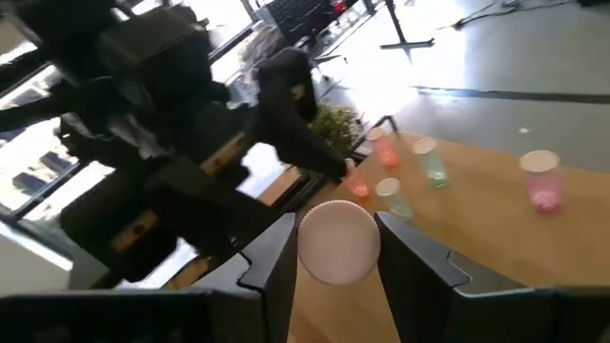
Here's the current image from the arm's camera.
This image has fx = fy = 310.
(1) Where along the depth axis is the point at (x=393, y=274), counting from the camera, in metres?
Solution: Maybe 0.09 metres.
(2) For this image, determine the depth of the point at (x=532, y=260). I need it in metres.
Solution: Maybe 0.27 metres.
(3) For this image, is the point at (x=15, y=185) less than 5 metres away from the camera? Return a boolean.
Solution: true
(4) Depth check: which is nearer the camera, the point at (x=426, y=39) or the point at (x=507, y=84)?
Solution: The point at (x=507, y=84).
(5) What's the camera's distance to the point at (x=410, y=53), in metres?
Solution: Looks like 2.93 metres.
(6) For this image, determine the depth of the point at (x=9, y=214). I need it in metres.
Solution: It's 2.69 metres away.
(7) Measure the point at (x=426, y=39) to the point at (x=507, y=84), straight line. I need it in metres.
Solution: I'd say 1.20 metres.
